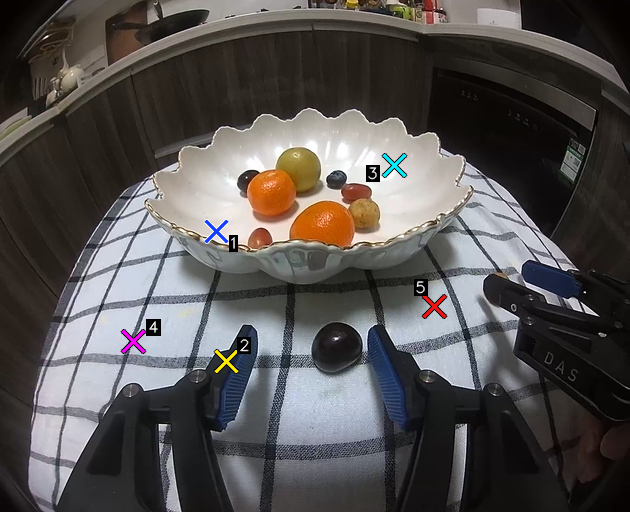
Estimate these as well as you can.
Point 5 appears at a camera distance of 6.0 inches.
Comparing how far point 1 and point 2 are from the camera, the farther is point 1.
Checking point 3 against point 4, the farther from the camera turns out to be point 3.
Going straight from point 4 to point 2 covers 4.6 inches.
